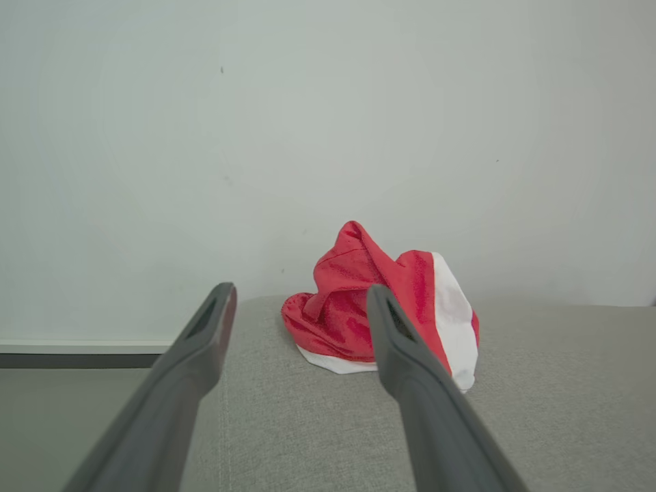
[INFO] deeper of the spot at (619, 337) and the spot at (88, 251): The spot at (88, 251)
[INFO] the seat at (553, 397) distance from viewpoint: 0.310 metres
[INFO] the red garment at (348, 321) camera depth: 0.301 metres
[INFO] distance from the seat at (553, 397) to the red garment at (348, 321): 0.210 metres
